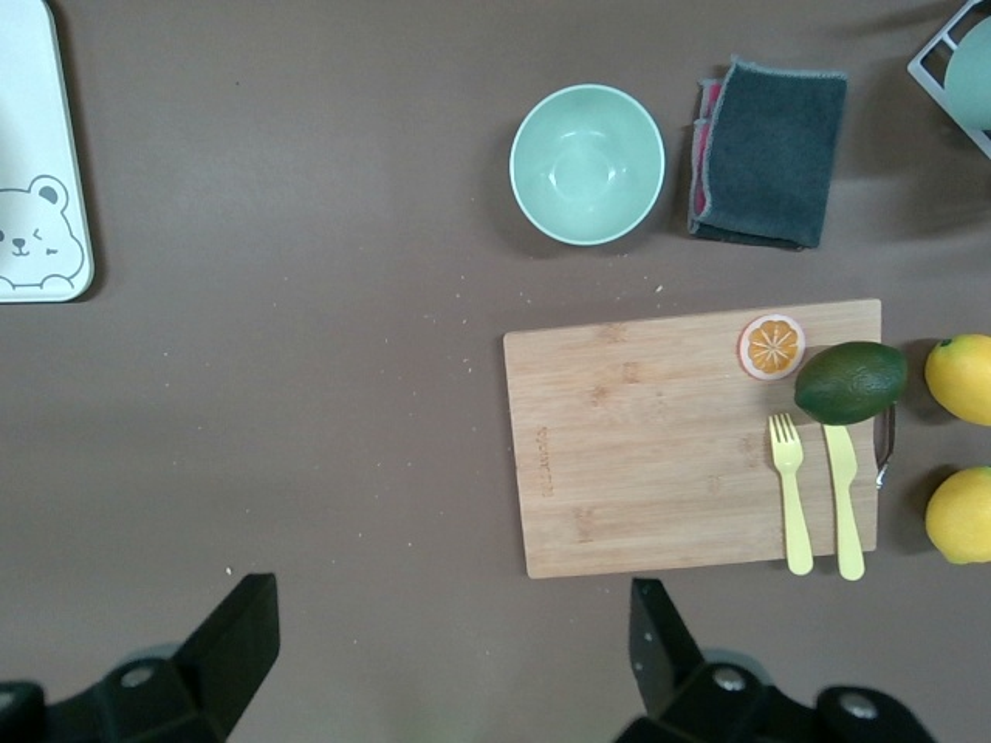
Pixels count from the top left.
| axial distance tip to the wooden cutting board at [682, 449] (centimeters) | 38 |
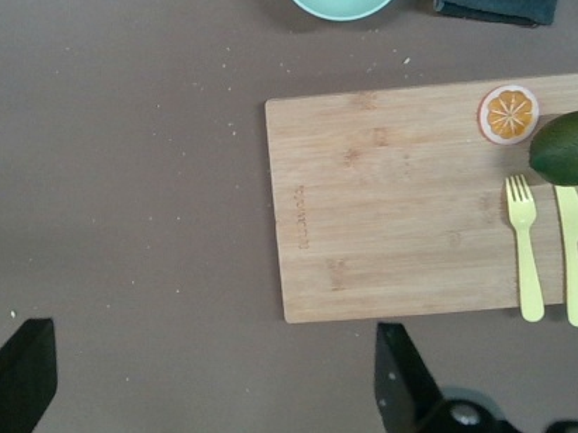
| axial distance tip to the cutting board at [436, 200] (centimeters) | 37 |
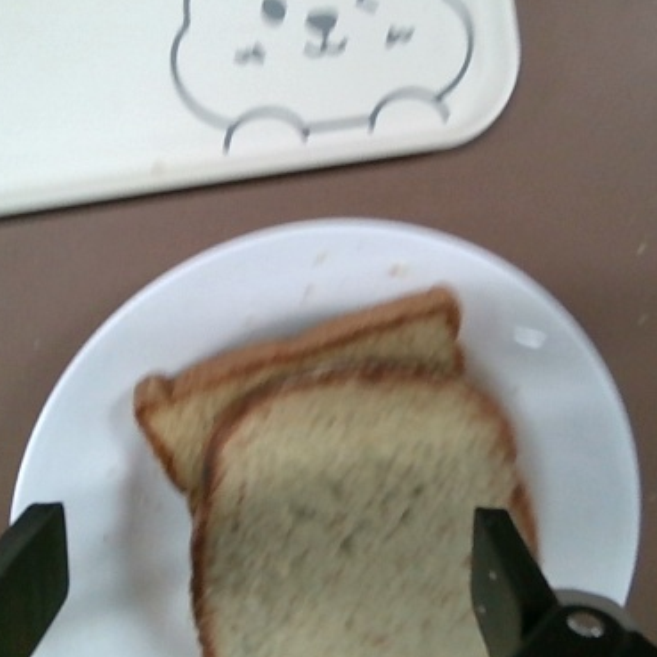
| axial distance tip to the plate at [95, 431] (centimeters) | 7 |
